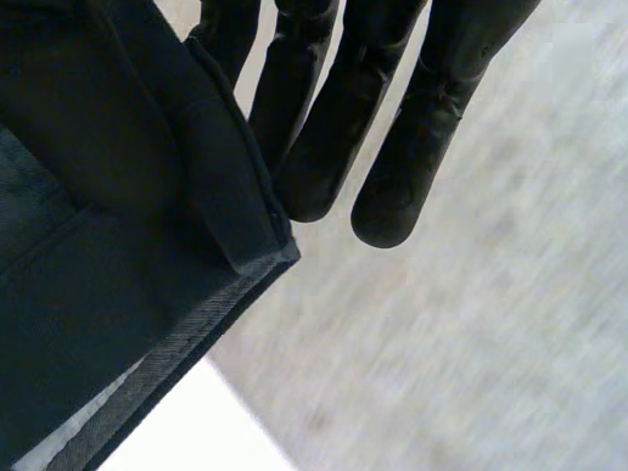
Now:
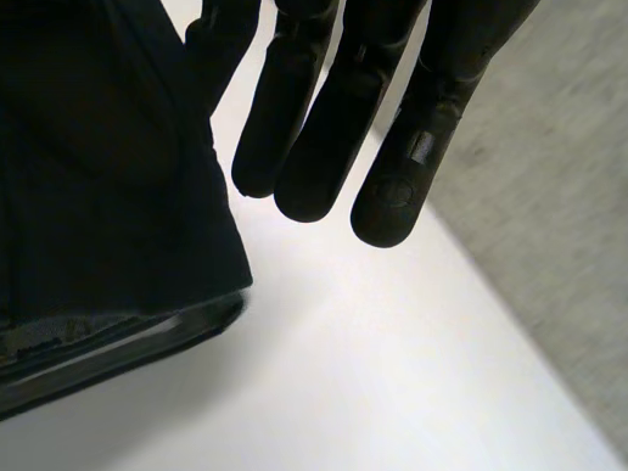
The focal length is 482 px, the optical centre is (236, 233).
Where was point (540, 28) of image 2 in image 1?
[339, 333]
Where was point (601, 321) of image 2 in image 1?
out of view
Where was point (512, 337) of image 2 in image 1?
out of view
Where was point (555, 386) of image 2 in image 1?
out of view
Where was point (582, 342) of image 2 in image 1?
out of view
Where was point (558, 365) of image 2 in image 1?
out of view
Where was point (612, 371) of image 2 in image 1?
out of view
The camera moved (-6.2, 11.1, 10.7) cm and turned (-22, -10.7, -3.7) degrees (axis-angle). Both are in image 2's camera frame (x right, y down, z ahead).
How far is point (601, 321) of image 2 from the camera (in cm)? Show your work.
Same point in image 1: out of view, so can't triangulate
Estimated depth ≈ 48.2 cm
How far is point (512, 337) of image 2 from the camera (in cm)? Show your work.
Same point in image 1: out of view, so can't triangulate
Estimated depth ≈ 45.5 cm
